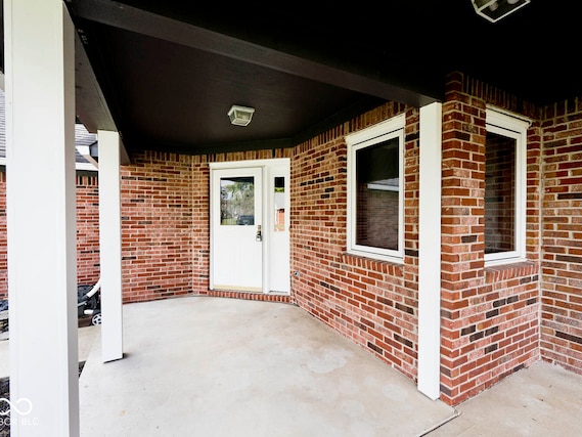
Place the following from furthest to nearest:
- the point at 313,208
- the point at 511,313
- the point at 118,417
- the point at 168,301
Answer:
the point at 168,301, the point at 313,208, the point at 511,313, the point at 118,417

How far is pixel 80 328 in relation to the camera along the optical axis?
398cm

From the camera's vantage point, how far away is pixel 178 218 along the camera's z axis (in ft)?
16.9

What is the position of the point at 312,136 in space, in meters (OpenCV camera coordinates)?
(0.30, -1.13, 4.03)

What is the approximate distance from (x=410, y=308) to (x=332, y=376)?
0.91 metres

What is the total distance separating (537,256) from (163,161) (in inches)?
205

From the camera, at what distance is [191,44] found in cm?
157

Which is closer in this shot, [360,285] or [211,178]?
[360,285]

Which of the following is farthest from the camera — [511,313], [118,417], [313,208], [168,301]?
[168,301]

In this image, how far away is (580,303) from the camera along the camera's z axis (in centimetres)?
249

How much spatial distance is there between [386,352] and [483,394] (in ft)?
2.62

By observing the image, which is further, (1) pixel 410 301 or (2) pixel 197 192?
(2) pixel 197 192

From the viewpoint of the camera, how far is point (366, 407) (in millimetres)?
2173

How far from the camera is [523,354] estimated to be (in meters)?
2.62

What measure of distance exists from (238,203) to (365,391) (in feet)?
11.5

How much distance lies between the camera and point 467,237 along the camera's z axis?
2.20m

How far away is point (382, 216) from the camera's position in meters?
3.07

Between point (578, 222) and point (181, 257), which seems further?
point (181, 257)

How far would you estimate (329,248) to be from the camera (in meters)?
3.67

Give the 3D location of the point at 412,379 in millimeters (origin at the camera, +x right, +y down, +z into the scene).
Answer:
(1040, 1370, 2475)

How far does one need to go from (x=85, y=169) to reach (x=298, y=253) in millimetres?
3859

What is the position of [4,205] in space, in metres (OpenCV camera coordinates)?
(-4.79, -0.22, 5.11)

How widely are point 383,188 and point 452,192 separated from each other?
0.96 metres
